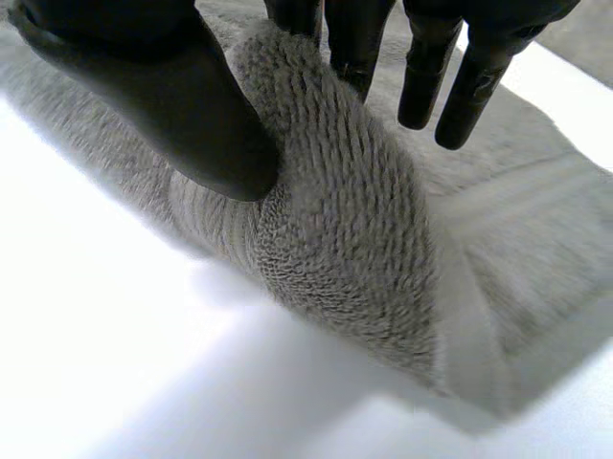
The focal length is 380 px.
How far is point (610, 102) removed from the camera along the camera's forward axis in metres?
0.471

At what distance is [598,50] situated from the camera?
50.3cm

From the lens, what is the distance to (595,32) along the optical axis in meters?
0.501

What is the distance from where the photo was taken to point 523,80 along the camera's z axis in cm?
45.7

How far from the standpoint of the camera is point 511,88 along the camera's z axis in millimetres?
437
